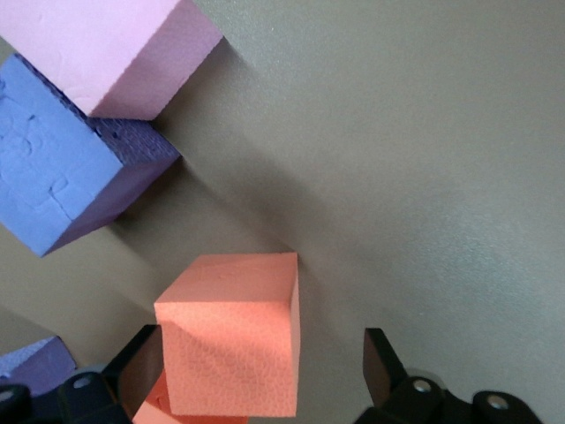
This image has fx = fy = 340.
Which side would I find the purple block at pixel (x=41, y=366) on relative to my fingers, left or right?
Left
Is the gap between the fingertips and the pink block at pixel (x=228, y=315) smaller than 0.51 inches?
Nope
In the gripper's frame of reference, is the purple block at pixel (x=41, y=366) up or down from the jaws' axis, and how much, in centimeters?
3.6 centimeters down
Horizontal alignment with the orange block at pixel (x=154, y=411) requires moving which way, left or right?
Left
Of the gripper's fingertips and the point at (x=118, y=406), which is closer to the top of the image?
The gripper's fingertips
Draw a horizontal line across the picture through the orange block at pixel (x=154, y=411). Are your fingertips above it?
Yep
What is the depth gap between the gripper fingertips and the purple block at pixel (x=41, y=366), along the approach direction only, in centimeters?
4.4 centimeters
